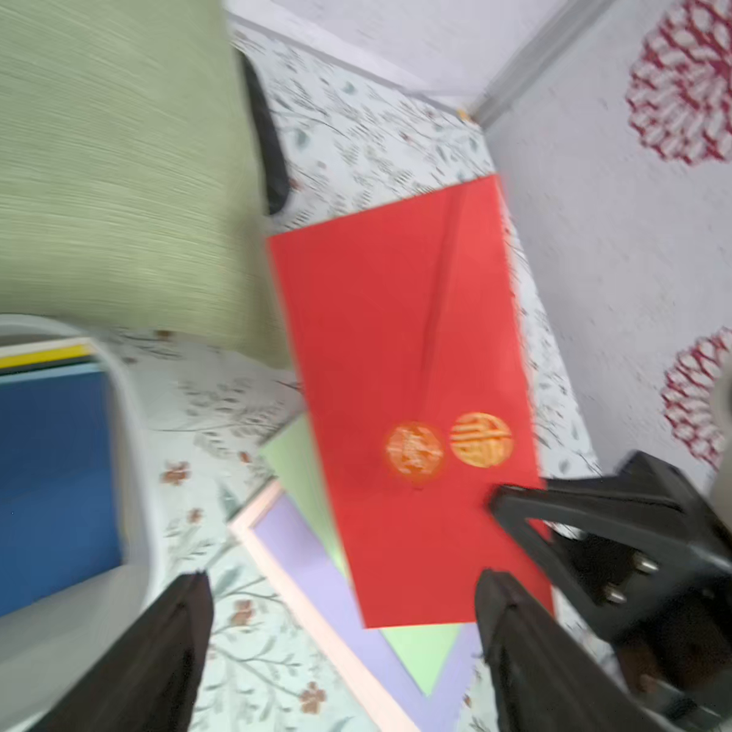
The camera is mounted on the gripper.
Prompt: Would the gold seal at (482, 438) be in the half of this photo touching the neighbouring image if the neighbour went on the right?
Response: yes

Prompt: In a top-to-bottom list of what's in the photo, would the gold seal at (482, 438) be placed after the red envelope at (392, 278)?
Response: yes

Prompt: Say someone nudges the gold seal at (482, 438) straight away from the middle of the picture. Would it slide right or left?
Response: right

